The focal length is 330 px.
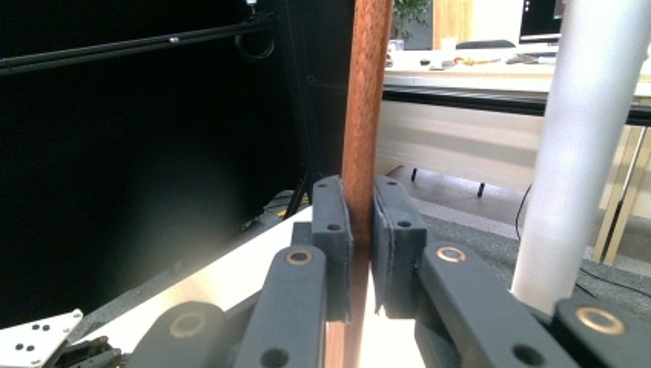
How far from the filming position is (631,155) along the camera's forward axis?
1.097 metres

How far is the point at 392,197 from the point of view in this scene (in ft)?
0.305

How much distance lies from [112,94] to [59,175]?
12.52 inches

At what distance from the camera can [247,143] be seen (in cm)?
152.8

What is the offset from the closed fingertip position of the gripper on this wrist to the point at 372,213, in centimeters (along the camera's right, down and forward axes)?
(0.4, 0.2, -1.9)

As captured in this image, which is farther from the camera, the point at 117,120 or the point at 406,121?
the point at 406,121

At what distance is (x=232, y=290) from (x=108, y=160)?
90.4cm

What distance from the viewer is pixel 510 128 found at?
4.357 ft

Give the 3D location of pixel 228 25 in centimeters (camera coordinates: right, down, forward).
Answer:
(-38.8, -63.5, 133.0)

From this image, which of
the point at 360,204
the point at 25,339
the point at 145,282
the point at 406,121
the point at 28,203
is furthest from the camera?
the point at 406,121

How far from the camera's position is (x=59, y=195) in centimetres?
109.6

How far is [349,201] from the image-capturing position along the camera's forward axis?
0.093 meters

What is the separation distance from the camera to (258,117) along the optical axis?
1.532 metres

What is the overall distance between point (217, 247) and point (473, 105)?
1245 mm

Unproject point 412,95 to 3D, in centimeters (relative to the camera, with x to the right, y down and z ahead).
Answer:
(30.0, -30.2, 114.8)

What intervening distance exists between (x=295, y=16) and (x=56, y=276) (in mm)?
1294

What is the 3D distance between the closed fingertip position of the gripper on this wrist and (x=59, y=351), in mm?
328

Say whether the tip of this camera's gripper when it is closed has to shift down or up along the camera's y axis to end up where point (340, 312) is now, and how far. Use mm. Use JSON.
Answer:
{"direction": "down", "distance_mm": 25}

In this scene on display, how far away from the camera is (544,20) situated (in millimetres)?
1463

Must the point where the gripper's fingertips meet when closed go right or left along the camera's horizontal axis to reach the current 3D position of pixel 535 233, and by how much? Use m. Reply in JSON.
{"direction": "right", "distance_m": 0.071}

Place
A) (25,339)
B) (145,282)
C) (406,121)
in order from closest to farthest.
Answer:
(25,339) < (145,282) < (406,121)

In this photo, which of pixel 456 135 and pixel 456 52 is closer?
pixel 456 135

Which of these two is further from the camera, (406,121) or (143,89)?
(406,121)

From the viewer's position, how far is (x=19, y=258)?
1069mm

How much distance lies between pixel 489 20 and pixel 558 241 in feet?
8.848

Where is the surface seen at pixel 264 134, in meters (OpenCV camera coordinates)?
(-0.282, -0.233, 1.572)

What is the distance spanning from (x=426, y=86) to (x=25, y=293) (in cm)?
161.8
